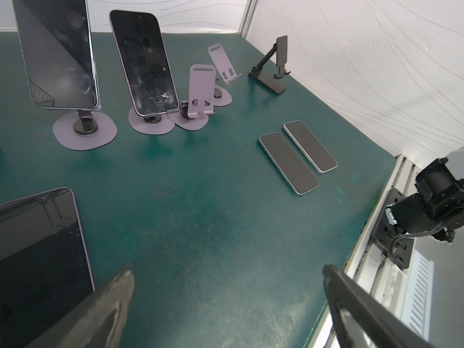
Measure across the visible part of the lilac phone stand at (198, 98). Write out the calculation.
Physical span ≈ 12.3 cm
Opposite edges: (184, 128), (214, 67)
Apparent span = √((214 - 184)² + (128 - 67)²) = 68 px
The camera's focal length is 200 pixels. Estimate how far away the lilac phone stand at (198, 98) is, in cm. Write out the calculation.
Depth = focal length × physical span / apparent span = 200 × 12.3 / 68 = 36.2 cm
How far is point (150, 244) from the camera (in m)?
0.251
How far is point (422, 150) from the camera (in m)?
0.580
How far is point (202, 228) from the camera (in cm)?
28.4
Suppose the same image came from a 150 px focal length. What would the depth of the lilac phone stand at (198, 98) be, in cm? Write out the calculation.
Depth = focal length × physical span / apparent span = 150 × 12.3 / 68 = 27.1 cm
